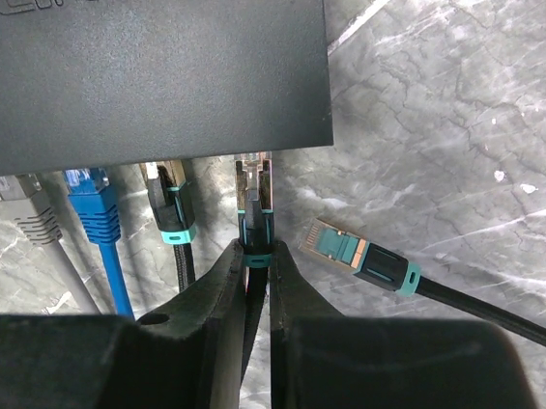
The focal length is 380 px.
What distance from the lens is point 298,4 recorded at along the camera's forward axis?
90mm

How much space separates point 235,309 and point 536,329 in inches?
4.73

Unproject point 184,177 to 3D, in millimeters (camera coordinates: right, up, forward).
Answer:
(-31, 10, 133)

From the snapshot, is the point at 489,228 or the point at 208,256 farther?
the point at 208,256

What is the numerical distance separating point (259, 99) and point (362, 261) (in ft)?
0.223

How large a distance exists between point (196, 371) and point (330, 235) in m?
0.091

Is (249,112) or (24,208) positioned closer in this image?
(249,112)

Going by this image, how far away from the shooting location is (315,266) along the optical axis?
153 mm

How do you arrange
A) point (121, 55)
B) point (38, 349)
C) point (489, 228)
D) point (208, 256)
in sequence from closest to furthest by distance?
point (38, 349)
point (121, 55)
point (489, 228)
point (208, 256)

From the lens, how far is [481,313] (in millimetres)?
137

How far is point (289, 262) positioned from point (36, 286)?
0.439ft

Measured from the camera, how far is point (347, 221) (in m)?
0.142

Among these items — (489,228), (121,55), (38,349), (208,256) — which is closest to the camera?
(38,349)

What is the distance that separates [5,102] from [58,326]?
4.16 inches

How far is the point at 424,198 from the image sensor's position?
134 millimetres

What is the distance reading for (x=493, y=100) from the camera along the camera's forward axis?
0.383 ft

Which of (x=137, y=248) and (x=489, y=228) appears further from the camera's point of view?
(x=137, y=248)

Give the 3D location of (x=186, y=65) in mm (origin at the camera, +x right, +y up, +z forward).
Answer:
(-23, 37, 99)

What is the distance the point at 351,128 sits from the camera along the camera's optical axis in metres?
0.126

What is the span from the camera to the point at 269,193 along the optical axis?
12.7 cm

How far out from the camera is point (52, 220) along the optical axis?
0.147 meters

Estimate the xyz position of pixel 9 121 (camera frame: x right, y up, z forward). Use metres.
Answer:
(-0.080, 0.025, 0.113)
